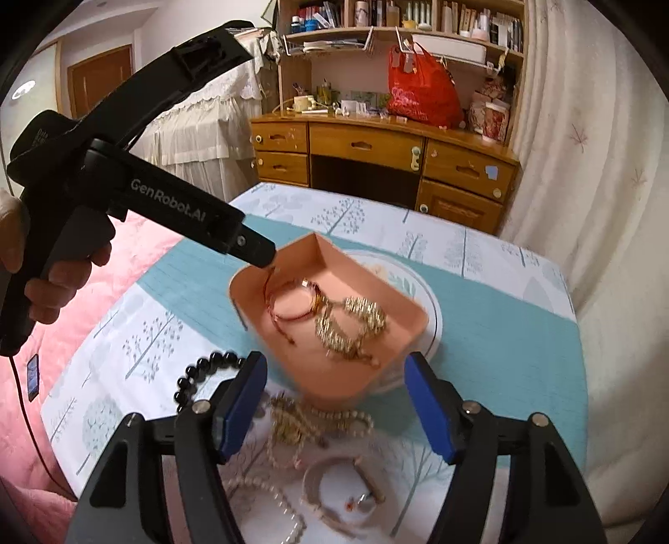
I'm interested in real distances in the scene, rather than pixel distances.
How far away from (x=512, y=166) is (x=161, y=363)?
1044 mm

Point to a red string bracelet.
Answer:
[292, 305]

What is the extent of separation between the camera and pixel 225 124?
1.026 m

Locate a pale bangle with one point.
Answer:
(343, 490)

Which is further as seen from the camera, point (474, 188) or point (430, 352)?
point (474, 188)

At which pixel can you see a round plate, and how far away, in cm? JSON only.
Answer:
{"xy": [435, 317], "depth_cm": 27.9}

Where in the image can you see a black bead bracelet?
[200, 372]

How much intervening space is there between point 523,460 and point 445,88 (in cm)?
113.9

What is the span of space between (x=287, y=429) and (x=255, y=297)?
152 mm

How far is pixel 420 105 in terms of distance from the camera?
0.800m

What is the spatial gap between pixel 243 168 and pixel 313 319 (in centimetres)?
128.0

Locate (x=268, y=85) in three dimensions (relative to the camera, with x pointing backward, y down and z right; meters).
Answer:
(-1.037, -1.099, -0.368)

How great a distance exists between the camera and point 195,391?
213mm

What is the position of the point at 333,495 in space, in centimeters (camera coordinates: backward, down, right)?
(-15.4, 16.4, -0.2)

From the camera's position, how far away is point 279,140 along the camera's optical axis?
1.034 meters

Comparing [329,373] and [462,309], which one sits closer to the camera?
[329,373]

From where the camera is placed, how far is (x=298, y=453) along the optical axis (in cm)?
17.9

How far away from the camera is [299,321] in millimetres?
273

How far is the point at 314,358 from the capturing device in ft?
0.796

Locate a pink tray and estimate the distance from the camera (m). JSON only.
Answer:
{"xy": [334, 384], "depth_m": 0.223}

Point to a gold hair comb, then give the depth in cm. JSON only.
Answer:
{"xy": [351, 322], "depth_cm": 27.3}

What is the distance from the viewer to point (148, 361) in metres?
0.232

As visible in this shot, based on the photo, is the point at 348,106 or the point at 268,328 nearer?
the point at 268,328
